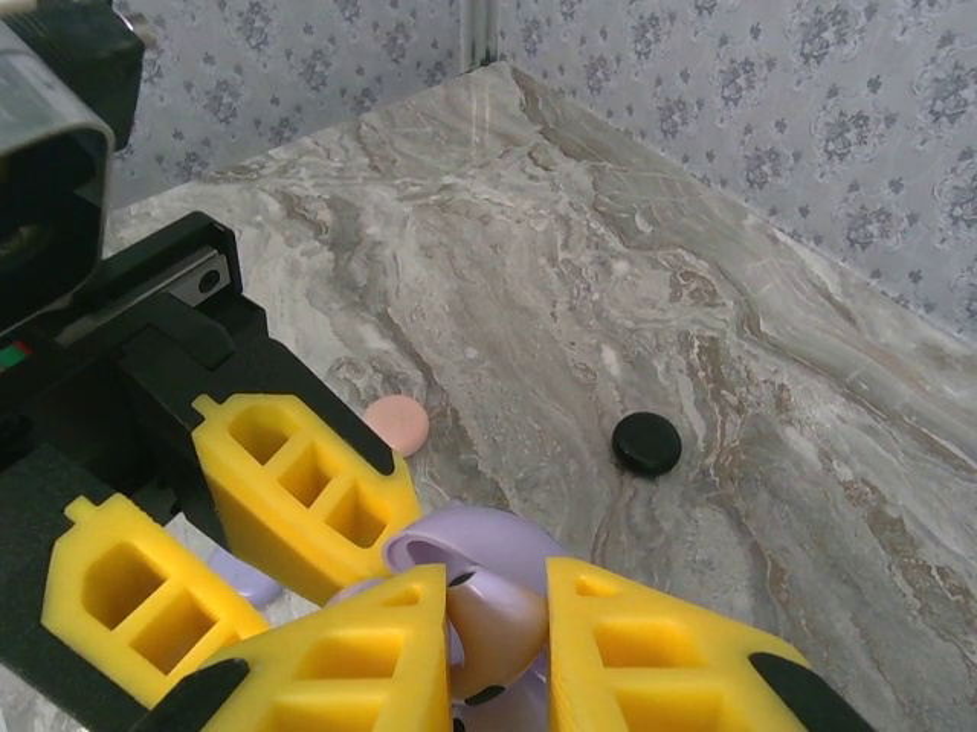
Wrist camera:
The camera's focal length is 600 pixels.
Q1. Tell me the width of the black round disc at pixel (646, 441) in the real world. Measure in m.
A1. 0.049 m

